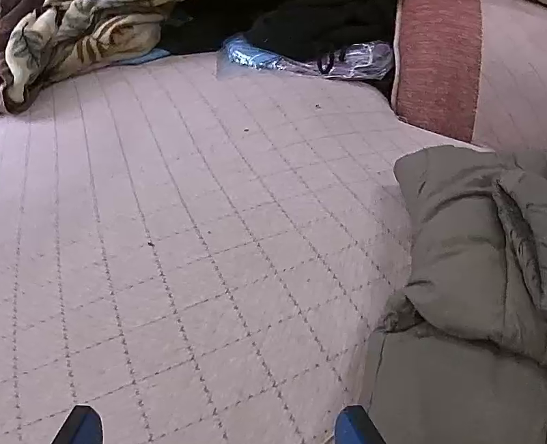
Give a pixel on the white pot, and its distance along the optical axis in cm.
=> I can't spot any white pot.
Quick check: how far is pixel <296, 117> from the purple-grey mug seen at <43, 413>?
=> No purple-grey mug in view, so I can't say.
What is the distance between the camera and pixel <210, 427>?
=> The picture puts pixel <210, 427> at a depth of 19 centimetres.
